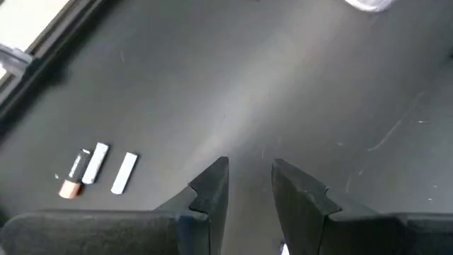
* **fingertips → the white battery at pixel (120, 183):** 167 millimetres
* **the black-and-copper battery at pixel (71, 186) z-depth:** 220 millimetres
